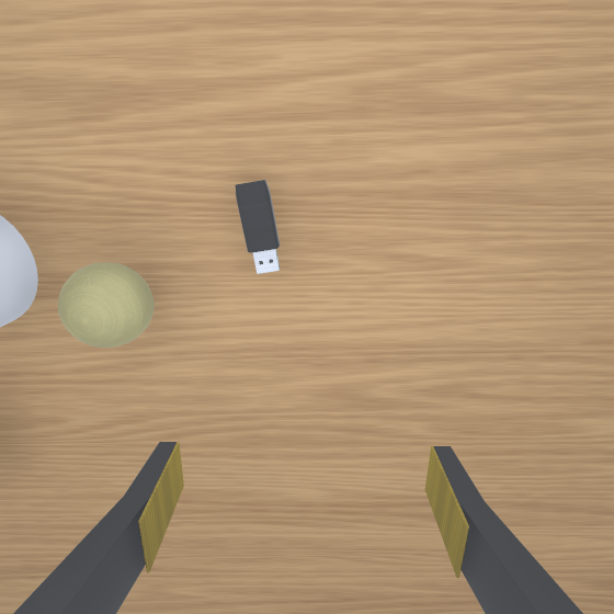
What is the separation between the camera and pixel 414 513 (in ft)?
0.881

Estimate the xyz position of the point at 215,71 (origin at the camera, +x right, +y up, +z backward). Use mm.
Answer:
(-42, 109, -181)

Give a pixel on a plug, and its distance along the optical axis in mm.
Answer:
[259,224], 194 mm

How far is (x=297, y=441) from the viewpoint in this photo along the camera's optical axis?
25.0cm

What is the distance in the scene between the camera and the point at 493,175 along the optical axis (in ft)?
0.639

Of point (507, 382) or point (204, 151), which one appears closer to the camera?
point (204, 151)

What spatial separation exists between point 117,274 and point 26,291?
0.065 m

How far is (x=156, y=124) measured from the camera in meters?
0.189

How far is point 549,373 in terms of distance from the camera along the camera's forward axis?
231 millimetres

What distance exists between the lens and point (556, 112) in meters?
0.185

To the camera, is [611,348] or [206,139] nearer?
[206,139]

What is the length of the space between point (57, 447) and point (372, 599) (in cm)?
25.1

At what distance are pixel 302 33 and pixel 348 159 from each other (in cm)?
5.7

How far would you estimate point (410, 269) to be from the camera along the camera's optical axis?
211 mm

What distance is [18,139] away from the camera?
19.3 centimetres

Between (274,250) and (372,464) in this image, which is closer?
(274,250)

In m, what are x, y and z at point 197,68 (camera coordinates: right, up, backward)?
(-0.050, 0.110, -0.181)

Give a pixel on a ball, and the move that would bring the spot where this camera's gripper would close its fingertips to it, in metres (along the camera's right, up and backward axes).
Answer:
(105, 305), offset (-0.090, 0.063, -0.024)

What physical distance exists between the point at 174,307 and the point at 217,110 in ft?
0.344
